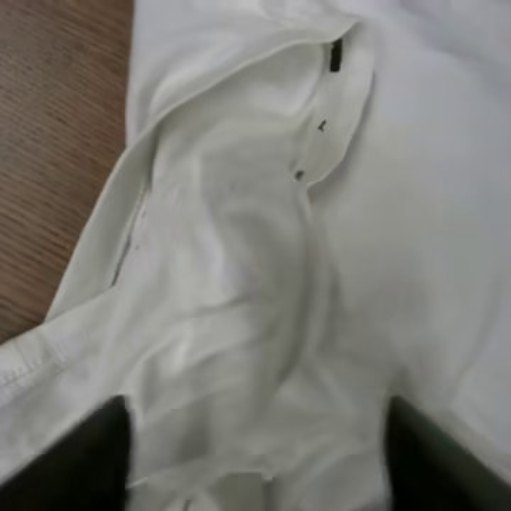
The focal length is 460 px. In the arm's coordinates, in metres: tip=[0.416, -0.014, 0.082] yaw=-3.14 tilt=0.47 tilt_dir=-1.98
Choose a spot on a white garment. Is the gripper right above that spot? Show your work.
White garment: at (480, 281)
Where the gripper would land: (219, 345)
Offset right in the picture: about 0.121 m
Offset up in the picture: about 0.020 m
Picture right, in the arm's axes = (cos(yaw), sin(yaw)) = (cos(-3.14), sin(-3.14)) = (-1.000, -0.002)
Picture up, in the arm's axes = (-sin(yaw), cos(yaw)) = (0.002, -1.000)
Move = offset right * picture right + offset up * picture up = 0.121 * (-1.000, -0.002) + 0.020 * (0.002, -1.000) = (-0.121, -0.020) m
Goal = tip + move = (0.416, -0.014) + (-0.121, -0.020) = (0.295, -0.034) m
Length of the move = sqrt((-0.121)^2 + (-0.020)^2) = 0.123 m
Lined up (within 0.02 m)? 0.123 >= 0.02, so no
